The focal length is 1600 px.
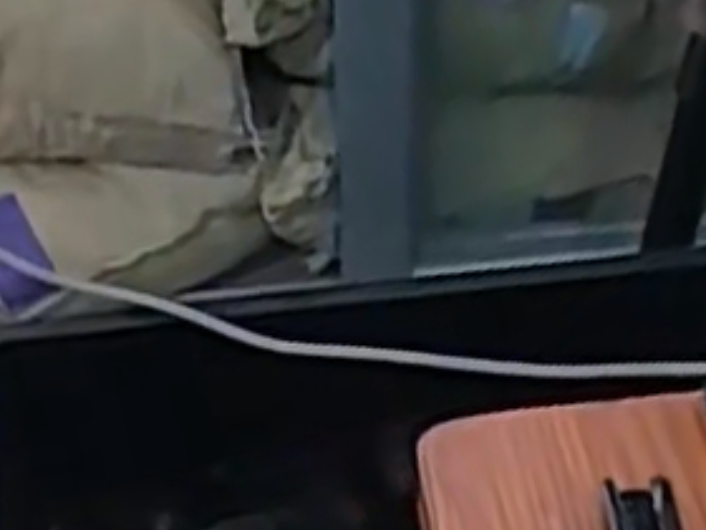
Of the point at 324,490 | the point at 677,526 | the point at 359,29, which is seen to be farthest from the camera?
the point at 359,29

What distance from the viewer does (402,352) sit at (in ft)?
2.888

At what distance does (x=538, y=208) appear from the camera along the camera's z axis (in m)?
1.399

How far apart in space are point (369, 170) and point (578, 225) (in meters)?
0.198

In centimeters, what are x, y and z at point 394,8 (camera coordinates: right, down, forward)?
(3.4, -20.3, 128.5)

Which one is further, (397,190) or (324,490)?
(397,190)

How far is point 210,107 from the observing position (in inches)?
49.30

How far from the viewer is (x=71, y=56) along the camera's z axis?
1217 millimetres

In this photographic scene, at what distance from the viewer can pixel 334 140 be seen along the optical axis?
1.366 metres

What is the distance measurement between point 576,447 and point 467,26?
0.766m

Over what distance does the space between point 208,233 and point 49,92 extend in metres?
0.183

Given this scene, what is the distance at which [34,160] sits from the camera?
51.22 inches

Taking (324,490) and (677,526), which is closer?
(677,526)

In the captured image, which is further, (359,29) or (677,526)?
(359,29)

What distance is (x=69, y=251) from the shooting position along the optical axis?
1.352 meters

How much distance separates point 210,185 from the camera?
1.314 metres

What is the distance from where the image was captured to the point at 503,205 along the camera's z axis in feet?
4.575

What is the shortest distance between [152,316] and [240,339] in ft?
0.246

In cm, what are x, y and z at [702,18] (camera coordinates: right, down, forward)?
(20.6, -14.5, 94.3)

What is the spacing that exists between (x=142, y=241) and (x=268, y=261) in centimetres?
11.8

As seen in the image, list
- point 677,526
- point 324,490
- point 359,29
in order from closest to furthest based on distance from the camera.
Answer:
point 677,526 → point 324,490 → point 359,29

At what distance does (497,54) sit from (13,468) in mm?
507

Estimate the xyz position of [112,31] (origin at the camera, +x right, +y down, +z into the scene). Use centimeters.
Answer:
(-17.6, -17.1, 120.1)
